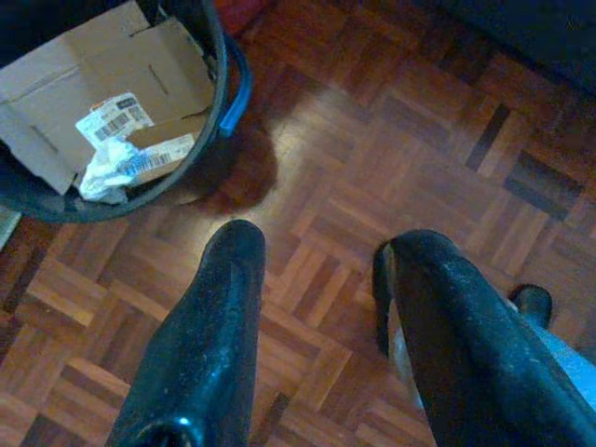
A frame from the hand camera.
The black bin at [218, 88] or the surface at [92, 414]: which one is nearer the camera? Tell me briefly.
The closer one is the black bin at [218, 88].
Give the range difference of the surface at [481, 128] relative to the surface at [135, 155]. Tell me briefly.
Around 16.8 centimetres, I think.
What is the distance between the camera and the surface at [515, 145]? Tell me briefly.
It's 63.8 centimetres away.
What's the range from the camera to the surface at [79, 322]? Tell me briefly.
Looks like 64.9 centimetres.
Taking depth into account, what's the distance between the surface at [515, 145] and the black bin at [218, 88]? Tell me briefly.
About 52.9 centimetres apart.
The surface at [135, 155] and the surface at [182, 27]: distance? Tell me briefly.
Straight line: 16.1 centimetres.
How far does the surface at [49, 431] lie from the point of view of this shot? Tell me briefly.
About 64.4 centimetres.
